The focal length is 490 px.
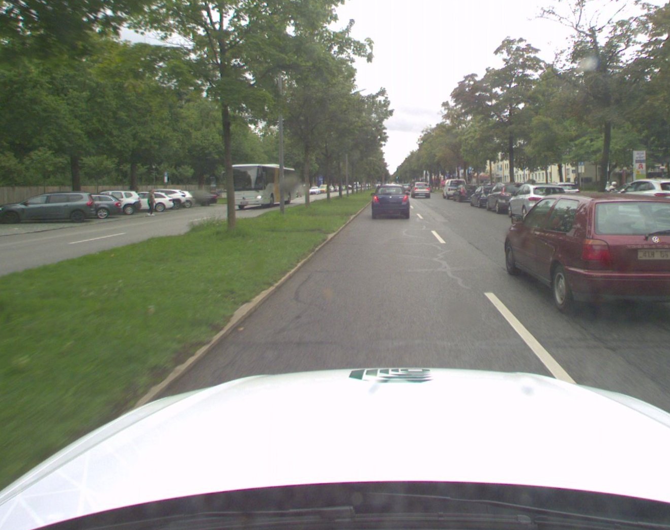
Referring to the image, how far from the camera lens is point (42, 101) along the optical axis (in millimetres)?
26311

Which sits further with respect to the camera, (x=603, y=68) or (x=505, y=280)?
(x=603, y=68)

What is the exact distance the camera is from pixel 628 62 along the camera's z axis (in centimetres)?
1762

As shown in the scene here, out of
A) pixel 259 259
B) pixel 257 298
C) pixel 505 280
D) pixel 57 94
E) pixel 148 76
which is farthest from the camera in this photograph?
pixel 57 94

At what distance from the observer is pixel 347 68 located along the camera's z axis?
39.1 feet

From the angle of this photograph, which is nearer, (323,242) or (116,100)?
(323,242)

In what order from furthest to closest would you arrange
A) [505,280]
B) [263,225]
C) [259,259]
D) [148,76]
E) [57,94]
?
[57,94] > [263,225] > [148,76] > [259,259] > [505,280]

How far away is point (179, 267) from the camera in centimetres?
859

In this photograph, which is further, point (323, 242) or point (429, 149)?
point (429, 149)

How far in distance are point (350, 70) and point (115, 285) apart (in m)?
8.56

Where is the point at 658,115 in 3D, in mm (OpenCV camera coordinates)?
(11042, -4952, 15245)

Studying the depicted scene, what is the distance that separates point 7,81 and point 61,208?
6647mm

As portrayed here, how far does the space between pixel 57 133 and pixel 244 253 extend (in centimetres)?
2313

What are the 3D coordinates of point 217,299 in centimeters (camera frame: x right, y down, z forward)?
(-137, 36, 622)

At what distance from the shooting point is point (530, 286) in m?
7.17

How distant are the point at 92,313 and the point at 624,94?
1770 centimetres

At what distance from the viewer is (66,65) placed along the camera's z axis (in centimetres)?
671

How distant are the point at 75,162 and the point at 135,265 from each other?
196 feet

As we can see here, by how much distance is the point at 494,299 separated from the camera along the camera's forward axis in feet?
20.7

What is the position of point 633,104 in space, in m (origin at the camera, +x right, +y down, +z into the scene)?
(10.49, -5.49, 15.72)

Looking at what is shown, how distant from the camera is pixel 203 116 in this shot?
58.3 m

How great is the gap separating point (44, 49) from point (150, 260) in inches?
179

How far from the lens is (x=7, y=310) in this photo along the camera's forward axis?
552 centimetres
